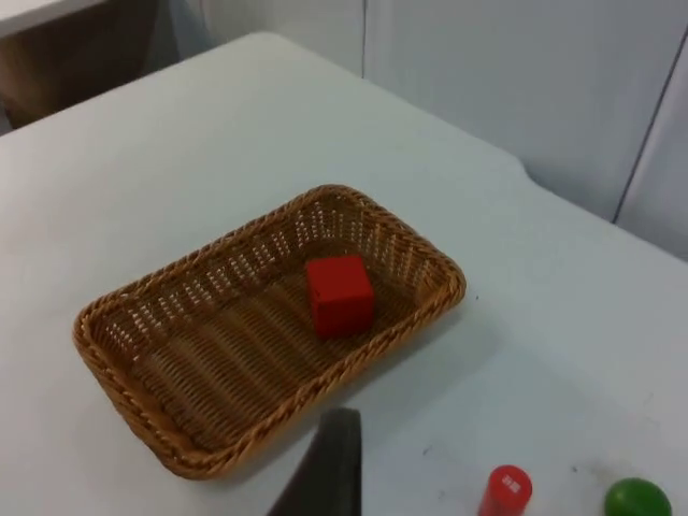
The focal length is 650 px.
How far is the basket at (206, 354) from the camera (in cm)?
57.3
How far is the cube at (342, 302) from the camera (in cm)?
57.6
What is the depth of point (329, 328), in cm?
57.0
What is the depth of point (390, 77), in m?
0.892
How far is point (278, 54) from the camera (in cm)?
98.2
